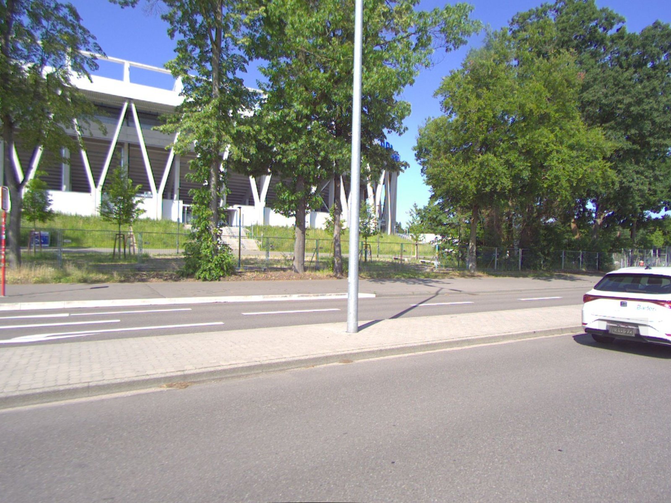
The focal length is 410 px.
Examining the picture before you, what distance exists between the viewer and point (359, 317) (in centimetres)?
1011

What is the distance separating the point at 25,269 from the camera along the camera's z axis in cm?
1610

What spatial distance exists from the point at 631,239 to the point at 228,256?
50909 mm

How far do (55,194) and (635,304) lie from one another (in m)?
64.6

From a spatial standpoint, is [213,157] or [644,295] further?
[213,157]

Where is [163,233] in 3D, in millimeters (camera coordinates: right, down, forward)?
(-22137, -2210, 52216)

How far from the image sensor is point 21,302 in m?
10.8

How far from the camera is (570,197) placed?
33.4m

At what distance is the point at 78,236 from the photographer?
150 ft

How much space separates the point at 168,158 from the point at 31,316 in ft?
186

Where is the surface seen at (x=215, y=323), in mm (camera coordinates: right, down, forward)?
(-2565, 1479, 8692)

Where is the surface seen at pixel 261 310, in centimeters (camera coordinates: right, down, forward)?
(-198, 152, 1091)

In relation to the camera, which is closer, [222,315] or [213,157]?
[222,315]

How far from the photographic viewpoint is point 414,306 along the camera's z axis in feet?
42.4

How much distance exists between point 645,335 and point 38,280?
59.1 ft

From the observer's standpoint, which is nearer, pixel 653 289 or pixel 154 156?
pixel 653 289

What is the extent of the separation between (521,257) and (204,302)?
109ft

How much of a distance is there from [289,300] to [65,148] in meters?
11.4

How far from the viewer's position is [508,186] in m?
28.0

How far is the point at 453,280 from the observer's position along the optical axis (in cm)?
2313

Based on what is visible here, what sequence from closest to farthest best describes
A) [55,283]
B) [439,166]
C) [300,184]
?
[55,283]
[300,184]
[439,166]

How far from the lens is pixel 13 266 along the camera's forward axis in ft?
52.5

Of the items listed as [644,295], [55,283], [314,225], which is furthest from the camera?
[314,225]
